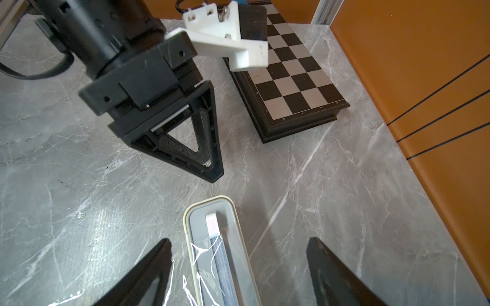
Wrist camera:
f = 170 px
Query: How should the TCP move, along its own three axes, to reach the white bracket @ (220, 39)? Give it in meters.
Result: 0.017 meters left, then 0.100 meters up, then 0.095 meters forward
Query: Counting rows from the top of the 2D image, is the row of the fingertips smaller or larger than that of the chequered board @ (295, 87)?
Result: Larger
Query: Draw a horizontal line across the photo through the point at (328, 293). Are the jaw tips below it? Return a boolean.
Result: False
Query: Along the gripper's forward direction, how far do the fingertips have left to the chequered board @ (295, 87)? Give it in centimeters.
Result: 25.6 centimeters
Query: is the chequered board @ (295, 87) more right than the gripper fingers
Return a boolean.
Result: True
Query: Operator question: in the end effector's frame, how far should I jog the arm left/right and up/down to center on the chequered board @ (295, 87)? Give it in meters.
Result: 0.095 meters right, then 0.044 meters up
